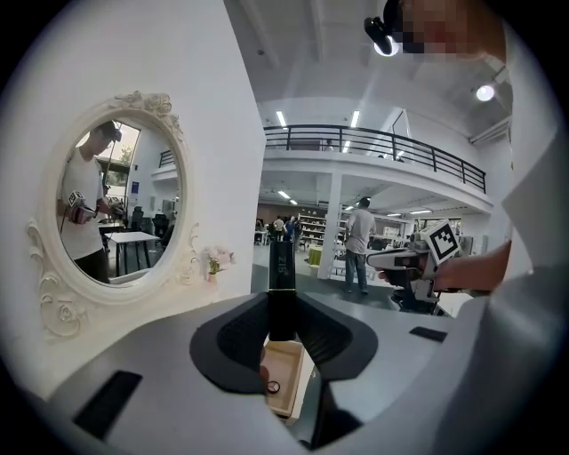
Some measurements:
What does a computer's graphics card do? It processes and produces the images shown on the screen.
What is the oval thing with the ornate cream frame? It is a mirror.
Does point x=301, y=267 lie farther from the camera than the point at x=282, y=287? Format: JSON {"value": true}
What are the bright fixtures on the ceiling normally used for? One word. Lighting
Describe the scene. A gripper with black fingers is in the foreground of a bright, white-walled indoor space. An ornate mirror is on the left, reflecting a person in a white shirt. In the background, people stand in a large open room below a balcony with a black railing.
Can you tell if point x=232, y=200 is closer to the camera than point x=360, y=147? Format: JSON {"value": true}
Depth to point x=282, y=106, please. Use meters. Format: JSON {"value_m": 3.53}
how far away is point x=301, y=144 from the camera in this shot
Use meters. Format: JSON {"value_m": 2.99}
